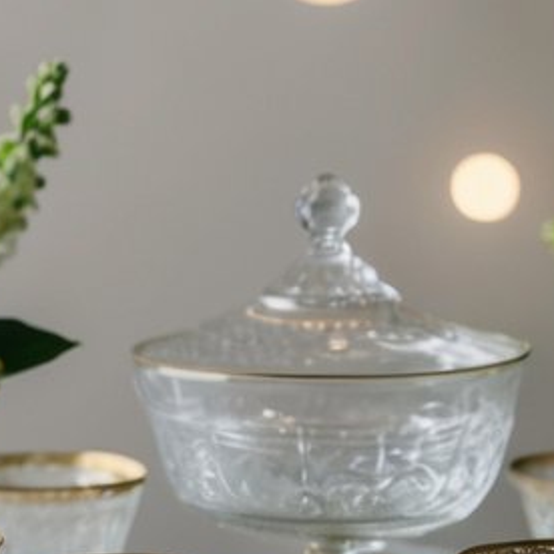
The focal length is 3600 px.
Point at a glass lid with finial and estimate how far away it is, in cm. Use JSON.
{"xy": [330, 318], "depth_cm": 152.4}
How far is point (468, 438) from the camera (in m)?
1.482
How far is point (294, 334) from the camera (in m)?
1.521
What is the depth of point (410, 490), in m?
1.476
